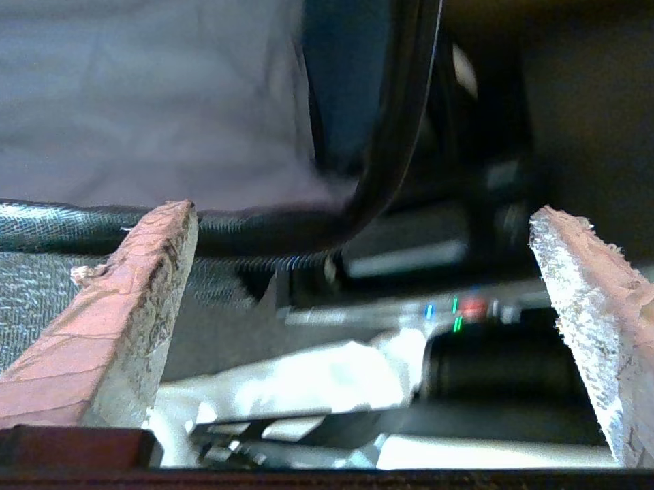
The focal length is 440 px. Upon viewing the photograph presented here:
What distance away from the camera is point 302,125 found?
0.916 feet

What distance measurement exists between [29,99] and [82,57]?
0.133 feet

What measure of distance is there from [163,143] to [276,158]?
7.0 centimetres

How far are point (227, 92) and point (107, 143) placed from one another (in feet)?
0.26

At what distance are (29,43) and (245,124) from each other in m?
0.14

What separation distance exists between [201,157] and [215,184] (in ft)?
0.08

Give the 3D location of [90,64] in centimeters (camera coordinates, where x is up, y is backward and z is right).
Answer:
(11.1, -27.0, -14.6)

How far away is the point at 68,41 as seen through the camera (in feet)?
0.88

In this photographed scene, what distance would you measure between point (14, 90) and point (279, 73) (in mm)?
157

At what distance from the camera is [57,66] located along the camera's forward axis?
26.6 centimetres

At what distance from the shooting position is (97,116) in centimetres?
26.5

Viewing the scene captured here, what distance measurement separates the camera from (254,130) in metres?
0.28

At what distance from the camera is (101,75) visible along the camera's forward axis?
0.27 m

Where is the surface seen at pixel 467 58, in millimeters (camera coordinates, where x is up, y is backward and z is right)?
(148, -346, 112)

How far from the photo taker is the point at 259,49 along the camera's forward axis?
28.9cm

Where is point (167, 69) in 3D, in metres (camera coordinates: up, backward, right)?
(0.113, -0.280, -0.102)

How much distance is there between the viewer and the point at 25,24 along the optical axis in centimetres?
26.4

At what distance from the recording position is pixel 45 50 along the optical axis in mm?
266
